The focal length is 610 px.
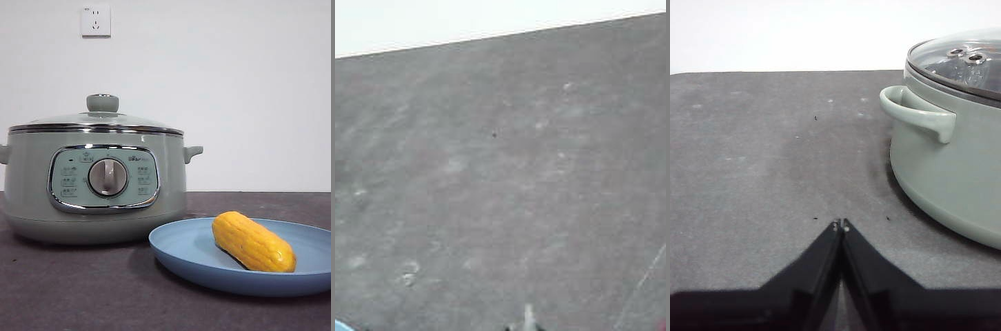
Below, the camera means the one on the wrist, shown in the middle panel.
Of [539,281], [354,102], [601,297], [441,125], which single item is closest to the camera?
[601,297]

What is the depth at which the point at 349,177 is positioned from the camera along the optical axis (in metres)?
0.501

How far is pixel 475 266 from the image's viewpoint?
0.359m

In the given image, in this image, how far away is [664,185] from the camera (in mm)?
395

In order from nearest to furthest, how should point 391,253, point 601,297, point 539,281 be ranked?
point 601,297
point 539,281
point 391,253

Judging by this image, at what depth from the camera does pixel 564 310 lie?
1.015 feet

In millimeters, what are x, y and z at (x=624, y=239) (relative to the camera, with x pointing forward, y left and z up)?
(352, -72, -43)

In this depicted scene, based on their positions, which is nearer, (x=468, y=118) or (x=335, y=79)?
(x=468, y=118)

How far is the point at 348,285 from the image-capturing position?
1.209ft

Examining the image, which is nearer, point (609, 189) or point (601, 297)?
point (601, 297)

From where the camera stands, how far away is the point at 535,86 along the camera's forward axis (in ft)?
1.952

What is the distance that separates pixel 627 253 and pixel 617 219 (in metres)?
0.035

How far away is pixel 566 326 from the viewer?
29.9 cm

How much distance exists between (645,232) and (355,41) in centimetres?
56.4

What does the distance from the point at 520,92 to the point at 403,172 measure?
158mm

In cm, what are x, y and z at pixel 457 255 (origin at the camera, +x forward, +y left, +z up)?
(37.3, 2.6, -5.5)

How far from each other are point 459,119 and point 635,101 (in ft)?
0.516

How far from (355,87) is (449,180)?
283mm

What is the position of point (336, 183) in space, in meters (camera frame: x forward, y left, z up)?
(0.492, 0.130, -0.015)

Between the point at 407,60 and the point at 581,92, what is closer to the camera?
the point at 581,92

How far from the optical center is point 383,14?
2.579 feet

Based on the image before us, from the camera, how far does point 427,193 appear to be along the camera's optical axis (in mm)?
449

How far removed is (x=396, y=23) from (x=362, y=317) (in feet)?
1.717
